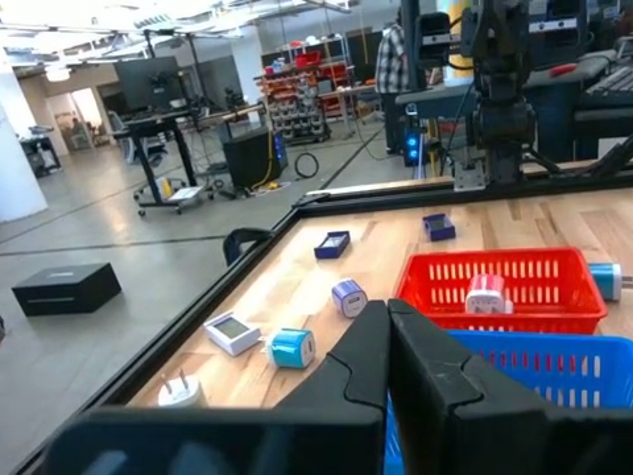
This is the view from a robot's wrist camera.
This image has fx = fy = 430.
What's the camera's distance to pixel (447, 82)? Roughly is fine.
4ft
Checking: how far is pixel (89, 210) from my camera right now? Roughly is fine.
17ft
Estimate depth: pixel (125, 21). Roughly is fine.
16ft
Which lies at a shorter distance from the camera: pixel (38, 267) or pixel (174, 347)?
pixel (174, 347)
Depth reading at pixel (611, 197)? Roughly is fine.
2ft
Depth to pixel (257, 85), please. Roughly is fine.
16ft
